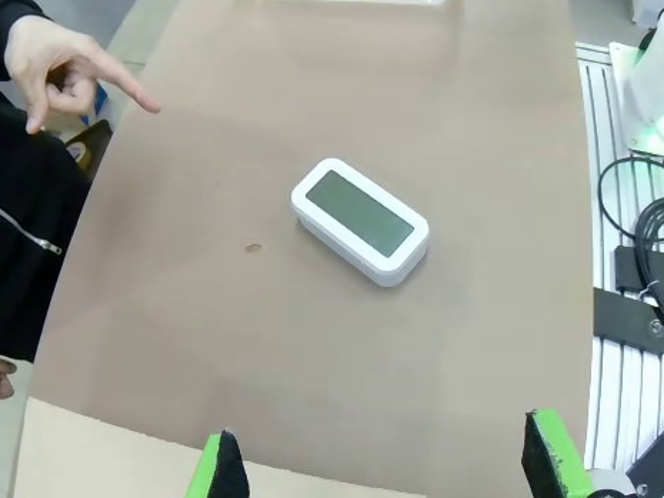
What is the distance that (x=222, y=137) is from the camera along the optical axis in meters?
0.614

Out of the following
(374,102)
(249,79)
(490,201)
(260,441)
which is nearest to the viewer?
(260,441)

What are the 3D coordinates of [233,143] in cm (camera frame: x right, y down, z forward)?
(-11.9, -12.8, 60.8)

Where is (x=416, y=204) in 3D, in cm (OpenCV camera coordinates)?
(8.9, -4.8, 54.3)

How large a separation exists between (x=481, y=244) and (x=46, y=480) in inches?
18.51

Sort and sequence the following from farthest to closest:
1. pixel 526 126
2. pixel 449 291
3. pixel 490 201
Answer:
pixel 526 126, pixel 490 201, pixel 449 291

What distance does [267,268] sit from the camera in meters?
0.534

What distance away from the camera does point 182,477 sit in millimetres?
347

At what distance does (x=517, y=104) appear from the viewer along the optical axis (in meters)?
0.582

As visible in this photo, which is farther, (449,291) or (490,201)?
(490,201)

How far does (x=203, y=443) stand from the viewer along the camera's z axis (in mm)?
467

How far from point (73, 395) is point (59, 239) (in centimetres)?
24.6

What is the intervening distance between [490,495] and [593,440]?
0.228 meters

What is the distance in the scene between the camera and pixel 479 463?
42.8 centimetres

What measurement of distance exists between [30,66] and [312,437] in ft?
1.359

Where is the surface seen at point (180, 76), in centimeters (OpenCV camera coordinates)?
(-21.0, -24.2, 67.3)

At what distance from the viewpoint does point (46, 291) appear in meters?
0.660

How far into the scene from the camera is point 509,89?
59.3 cm

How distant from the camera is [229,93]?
0.644 meters

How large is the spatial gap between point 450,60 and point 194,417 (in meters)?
0.518

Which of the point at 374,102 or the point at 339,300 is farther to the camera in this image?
the point at 374,102

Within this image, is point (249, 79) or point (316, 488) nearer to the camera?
point (316, 488)

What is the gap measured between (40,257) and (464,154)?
553 mm
